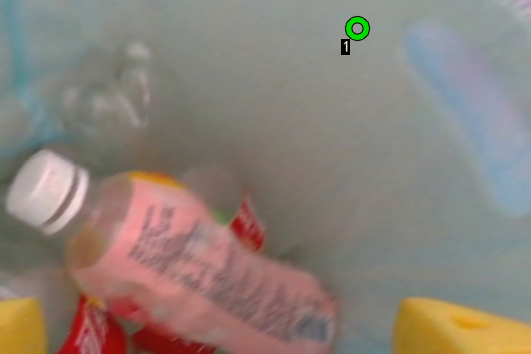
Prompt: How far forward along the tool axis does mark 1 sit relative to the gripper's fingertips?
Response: approx. 6.2 in

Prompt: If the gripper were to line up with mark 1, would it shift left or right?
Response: right

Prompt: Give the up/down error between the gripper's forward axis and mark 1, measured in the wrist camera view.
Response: 0.8 in up

